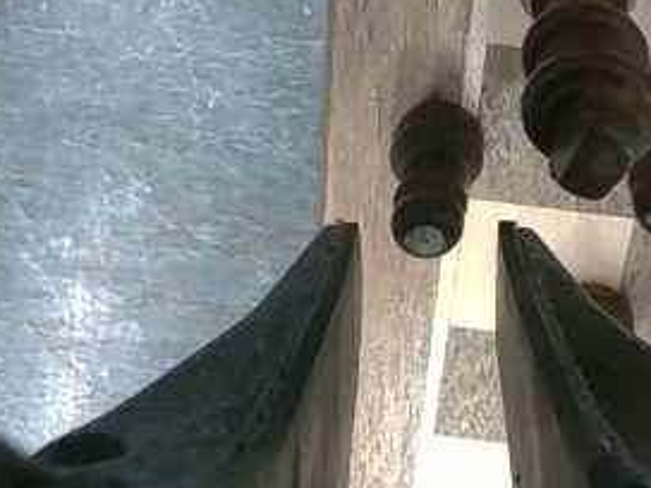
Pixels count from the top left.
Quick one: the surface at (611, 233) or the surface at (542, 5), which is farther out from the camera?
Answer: The surface at (611, 233).
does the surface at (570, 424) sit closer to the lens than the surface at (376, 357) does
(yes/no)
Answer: Yes.
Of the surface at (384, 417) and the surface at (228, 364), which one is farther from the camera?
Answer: The surface at (384, 417).
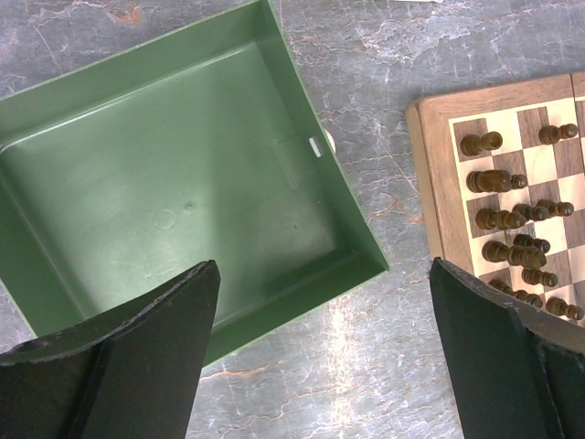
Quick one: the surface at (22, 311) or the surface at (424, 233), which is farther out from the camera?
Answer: The surface at (424, 233).
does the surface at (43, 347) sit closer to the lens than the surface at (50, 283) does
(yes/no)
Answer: Yes.
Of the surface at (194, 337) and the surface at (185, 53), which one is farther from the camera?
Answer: The surface at (185, 53).
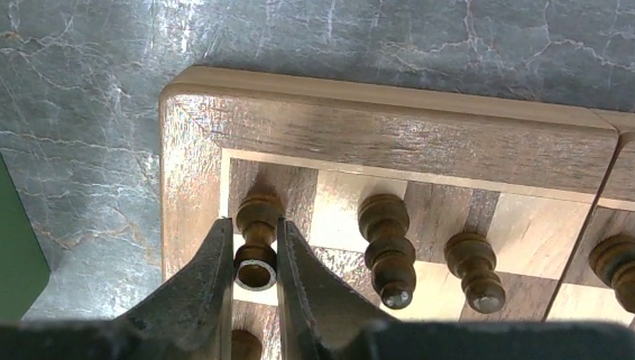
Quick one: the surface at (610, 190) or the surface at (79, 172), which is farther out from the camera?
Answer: The surface at (79, 172).
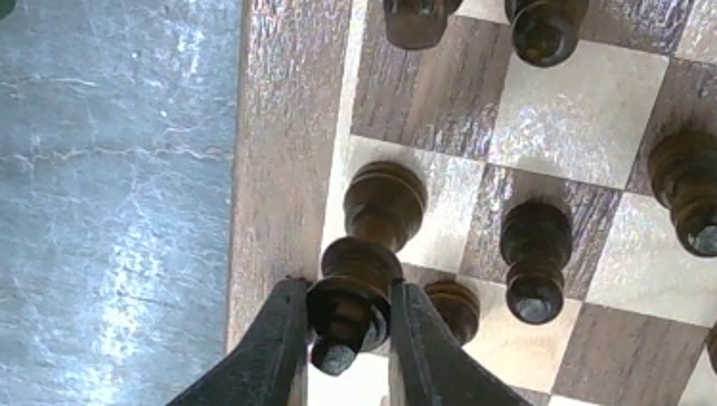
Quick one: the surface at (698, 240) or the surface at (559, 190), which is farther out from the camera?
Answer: The surface at (559, 190).
